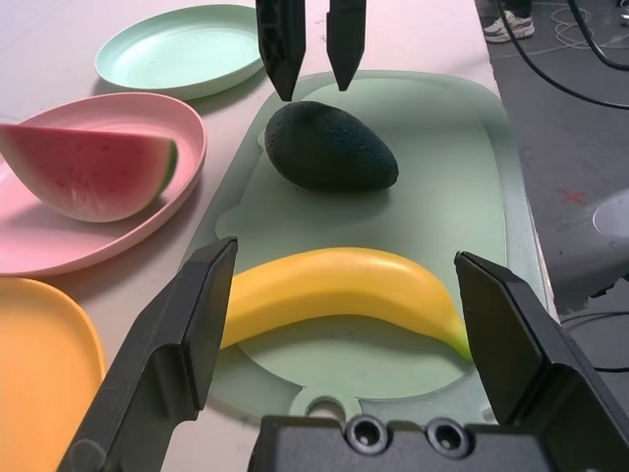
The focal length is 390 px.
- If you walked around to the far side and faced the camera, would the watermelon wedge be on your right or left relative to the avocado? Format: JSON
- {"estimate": "right"}
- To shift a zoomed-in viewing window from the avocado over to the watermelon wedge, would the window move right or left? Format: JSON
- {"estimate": "left"}
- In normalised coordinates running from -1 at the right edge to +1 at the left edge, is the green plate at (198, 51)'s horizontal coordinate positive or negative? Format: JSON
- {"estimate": "positive"}
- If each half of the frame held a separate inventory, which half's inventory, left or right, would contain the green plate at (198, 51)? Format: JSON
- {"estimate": "left"}
